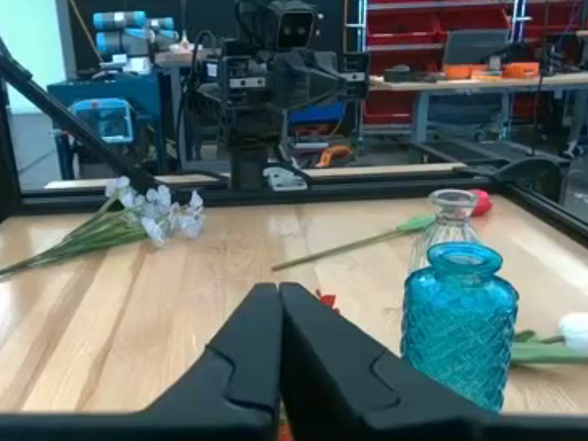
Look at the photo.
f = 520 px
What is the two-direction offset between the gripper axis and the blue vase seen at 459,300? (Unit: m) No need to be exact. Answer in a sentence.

To center the blue vase seen at 459,300 on the tool axis, the gripper moves 0.10 metres right and 0.07 metres down.

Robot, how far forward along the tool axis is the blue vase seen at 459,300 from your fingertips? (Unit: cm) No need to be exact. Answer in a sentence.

Along the gripper's pointing direction, the blue vase seen at 459,300 lies ahead of the fingertips by 12 centimetres.

